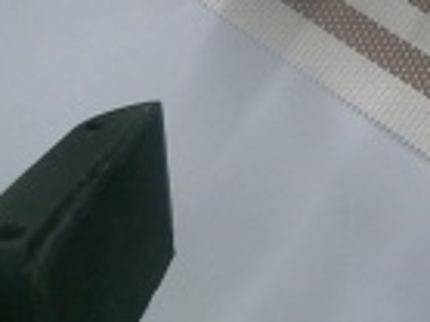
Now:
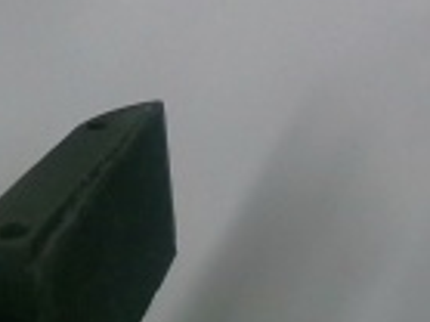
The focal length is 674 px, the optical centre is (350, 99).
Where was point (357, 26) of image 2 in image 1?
out of view
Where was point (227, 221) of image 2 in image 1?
out of view
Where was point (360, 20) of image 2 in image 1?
out of view
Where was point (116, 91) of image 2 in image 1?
out of view
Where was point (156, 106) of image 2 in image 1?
on the gripper
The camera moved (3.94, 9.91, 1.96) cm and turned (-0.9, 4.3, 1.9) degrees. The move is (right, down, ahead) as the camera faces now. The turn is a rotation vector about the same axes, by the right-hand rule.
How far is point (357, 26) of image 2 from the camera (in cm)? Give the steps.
Same point in image 1: out of view, so can't triangulate
Estimated depth: about 16.0 cm
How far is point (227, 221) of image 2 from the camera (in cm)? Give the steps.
Same point in image 1: out of view, so can't triangulate
Estimated depth: about 14.4 cm
